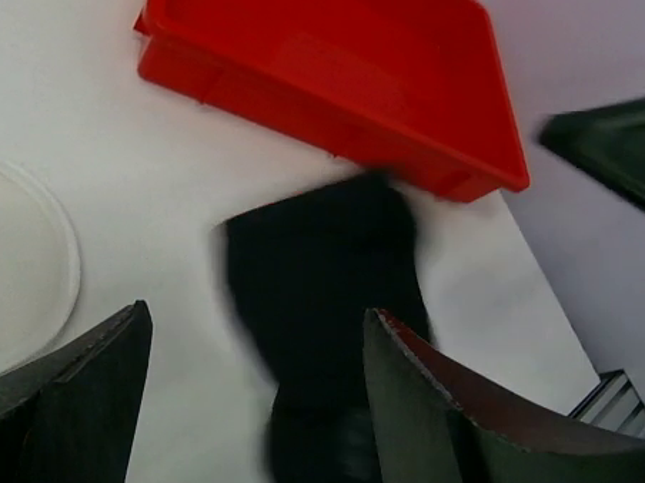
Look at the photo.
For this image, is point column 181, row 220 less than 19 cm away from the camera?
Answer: No
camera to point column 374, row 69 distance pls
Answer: About 67.6 cm
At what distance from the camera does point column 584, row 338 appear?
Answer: About 76.4 cm
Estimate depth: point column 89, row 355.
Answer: About 10.2 cm
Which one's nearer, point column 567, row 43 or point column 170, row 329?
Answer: Point column 170, row 329
